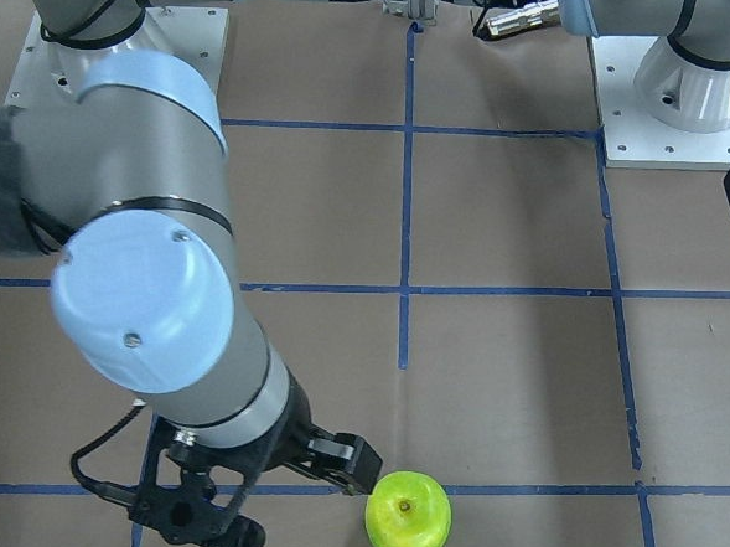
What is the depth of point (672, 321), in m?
0.966
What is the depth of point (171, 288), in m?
0.392
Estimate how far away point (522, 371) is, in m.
0.928
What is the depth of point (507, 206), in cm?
103.6
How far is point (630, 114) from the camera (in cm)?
110.0
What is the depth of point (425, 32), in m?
1.170
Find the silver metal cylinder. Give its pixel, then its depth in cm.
(529, 15), 117.9 cm
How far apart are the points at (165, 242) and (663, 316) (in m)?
0.674
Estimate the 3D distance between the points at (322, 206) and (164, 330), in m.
0.660
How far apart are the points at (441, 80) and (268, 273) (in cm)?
37.3
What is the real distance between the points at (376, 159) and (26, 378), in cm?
46.5
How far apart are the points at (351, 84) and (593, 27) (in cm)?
33.3
